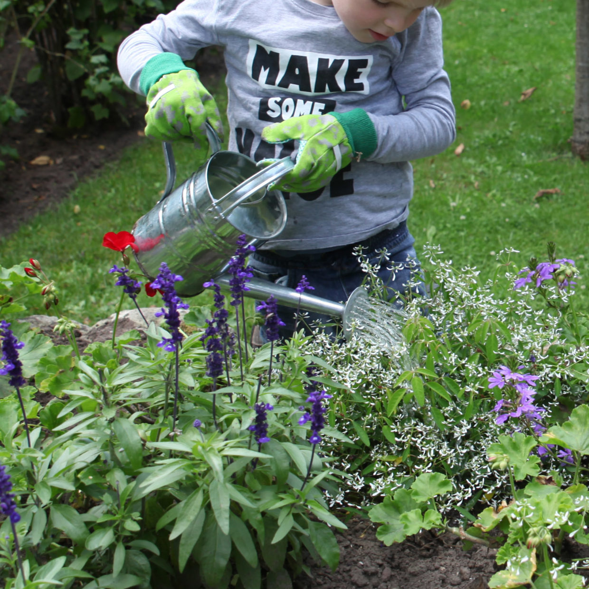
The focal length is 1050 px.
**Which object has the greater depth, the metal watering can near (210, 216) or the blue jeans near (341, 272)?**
The blue jeans.

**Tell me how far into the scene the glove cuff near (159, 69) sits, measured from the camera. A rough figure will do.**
1.3 meters.

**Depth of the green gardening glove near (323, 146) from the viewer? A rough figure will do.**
1.2 meters.

